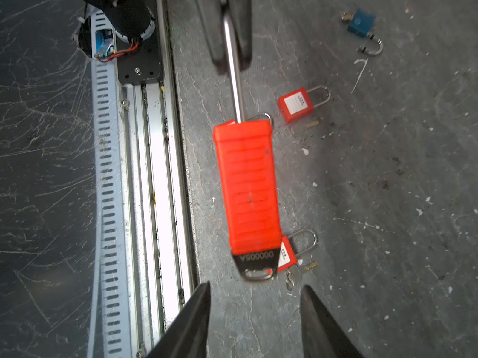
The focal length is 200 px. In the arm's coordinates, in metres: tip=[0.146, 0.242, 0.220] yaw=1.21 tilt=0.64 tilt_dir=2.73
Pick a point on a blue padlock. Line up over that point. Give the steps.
Blue padlock: pixel (361, 21)
Where the gripper would land: (248, 241)
Gap right in the picture ≈ 0.197 m
Gap up in the picture ≈ 0.347 m
Picture right, in the arm's axes = (cos(yaw), sin(yaw)) = (cos(1.21), sin(1.21)) = (0.353, 0.936)
Picture up, in the arm's axes = (-sin(yaw), cos(yaw)) = (-0.936, 0.353)
Move = gap right · picture right + gap up · picture up = 0.197 · (0.353, 0.936) + 0.347 · (-0.936, 0.353) = (-0.255, 0.307) m
New position = tip + move = (0.146, 0.242) + (-0.255, 0.307) = (-0.109, 0.549) m
Length of the move = √((-0.255)² + 0.307²) = 0.399 m
Lined up before moving (within 0.02 m)? 0.399 ≥ 0.02, so no
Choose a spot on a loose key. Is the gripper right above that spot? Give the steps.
Loose key: pixel (312, 123)
Where the gripper would land: (248, 241)
Gap right in the picture ≈ 0.106 m
Gap up in the picture ≈ 0.177 m
Picture right, in the arm's axes = (cos(yaw), sin(yaw)) = (cos(1.21), sin(1.21)) = (0.353, 0.936)
Picture up, in the arm's axes = (-sin(yaw), cos(yaw)) = (-0.936, 0.353)
Move = gap right · picture right + gap up · picture up = 0.106 · (0.353, 0.936) + 0.177 · (-0.936, 0.353) = (-0.128, 0.162) m
New position = tip + move = (0.146, 0.242) + (-0.128, 0.162) = (0.018, 0.404) m
Length of the move = √((-0.128)² + 0.162²) = 0.206 m
Lined up (within 0.02 m)? 0.206 ≥ 0.02, so no
